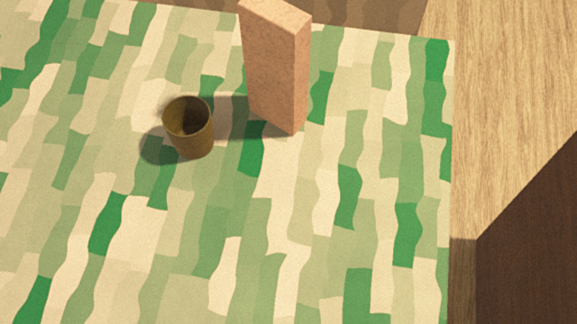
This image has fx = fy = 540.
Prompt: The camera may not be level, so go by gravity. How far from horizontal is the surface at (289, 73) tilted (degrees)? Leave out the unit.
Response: 90

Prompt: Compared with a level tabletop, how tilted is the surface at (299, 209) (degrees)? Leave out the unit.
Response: 0

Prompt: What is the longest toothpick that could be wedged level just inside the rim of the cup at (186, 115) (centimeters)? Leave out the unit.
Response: 4.8

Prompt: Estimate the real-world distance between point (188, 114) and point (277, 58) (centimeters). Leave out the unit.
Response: 14.2

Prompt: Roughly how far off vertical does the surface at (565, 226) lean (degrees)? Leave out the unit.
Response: 0

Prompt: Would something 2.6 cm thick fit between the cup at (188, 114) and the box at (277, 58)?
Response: yes

